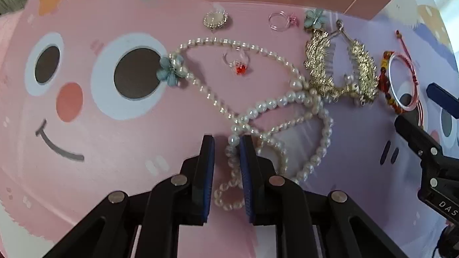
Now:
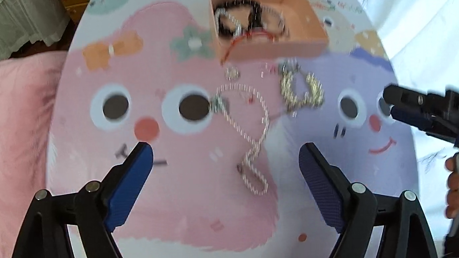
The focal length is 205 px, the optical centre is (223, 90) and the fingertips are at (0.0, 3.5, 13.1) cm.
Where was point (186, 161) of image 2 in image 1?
[110, 167]
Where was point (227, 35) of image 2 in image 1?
out of view
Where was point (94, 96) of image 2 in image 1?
[33, 49]
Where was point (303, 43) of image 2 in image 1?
out of view
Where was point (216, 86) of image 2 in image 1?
[183, 39]
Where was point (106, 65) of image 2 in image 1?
[54, 9]
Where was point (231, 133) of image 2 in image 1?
[190, 130]
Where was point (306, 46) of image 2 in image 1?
out of view
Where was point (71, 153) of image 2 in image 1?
[5, 120]
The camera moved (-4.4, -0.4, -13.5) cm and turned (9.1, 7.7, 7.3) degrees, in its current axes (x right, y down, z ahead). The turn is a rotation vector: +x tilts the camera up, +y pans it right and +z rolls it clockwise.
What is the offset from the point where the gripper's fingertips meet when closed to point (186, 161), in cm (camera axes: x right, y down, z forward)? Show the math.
Same point in image 1: (110, 167)
Lens distortion: too large to triangulate
Depth by eye ≈ 23.7 cm
Right of the camera ≈ -4.5 cm
Down from the camera ≈ 8.6 cm
From the fingertips = (right, down, depth) - fingertips = (-4.5, 8.6, 23.7) - (0.0, 3.5, 13.1) = (-4.5, 5.1, 10.6) cm
Is that point where the fingertips would close? no
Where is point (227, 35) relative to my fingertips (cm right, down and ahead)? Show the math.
Same point in image 1: out of view, so can't triangulate
Depth by eye ≈ 31.0 cm
Right of the camera ≈ 0.6 cm
Down from the camera ≈ -8.6 cm
From the fingertips = (right, down, depth) - fingertips = (0.6, -8.6, 31.0) - (0.0, 3.5, 13.1) = (0.6, -12.1, 17.9) cm
Is that point where the fingertips would close? no
